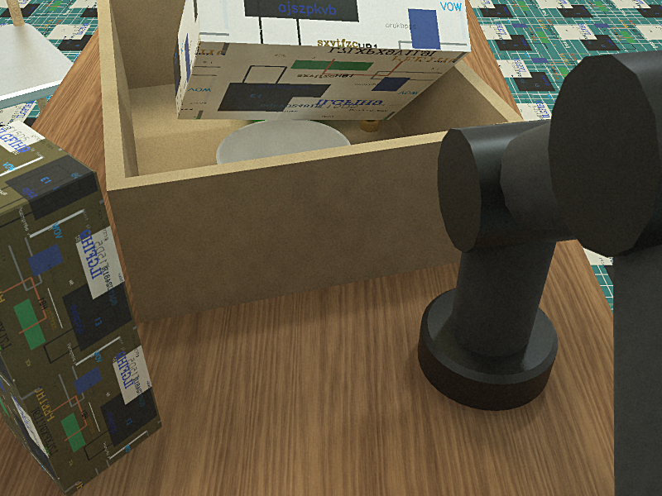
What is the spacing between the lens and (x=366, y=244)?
51.9cm

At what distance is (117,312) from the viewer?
359 millimetres

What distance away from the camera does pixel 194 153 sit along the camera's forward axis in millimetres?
684

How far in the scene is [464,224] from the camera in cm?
37.1

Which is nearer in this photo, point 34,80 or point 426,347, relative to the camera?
point 426,347

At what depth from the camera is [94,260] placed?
0.332 meters

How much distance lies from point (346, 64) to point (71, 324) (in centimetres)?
31.4

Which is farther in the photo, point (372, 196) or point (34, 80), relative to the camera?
point (34, 80)

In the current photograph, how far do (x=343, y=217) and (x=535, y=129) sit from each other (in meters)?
0.191

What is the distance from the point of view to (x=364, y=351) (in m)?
0.484

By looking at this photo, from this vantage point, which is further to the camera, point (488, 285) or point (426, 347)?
point (426, 347)

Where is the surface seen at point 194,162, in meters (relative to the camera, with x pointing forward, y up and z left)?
(0.671, 0.085, 0.136)

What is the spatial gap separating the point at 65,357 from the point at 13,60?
1.525m

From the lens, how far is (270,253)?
0.498 metres

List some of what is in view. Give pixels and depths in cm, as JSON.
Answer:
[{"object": "nut", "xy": [370, 125], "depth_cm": 71.2}, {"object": "box", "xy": [313, 57], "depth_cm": 52.6}]

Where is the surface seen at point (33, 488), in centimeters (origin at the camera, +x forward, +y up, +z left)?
(40.1, -14.3, 17.6)

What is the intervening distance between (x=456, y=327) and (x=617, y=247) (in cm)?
22.2

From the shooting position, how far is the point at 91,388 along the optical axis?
1.214 ft
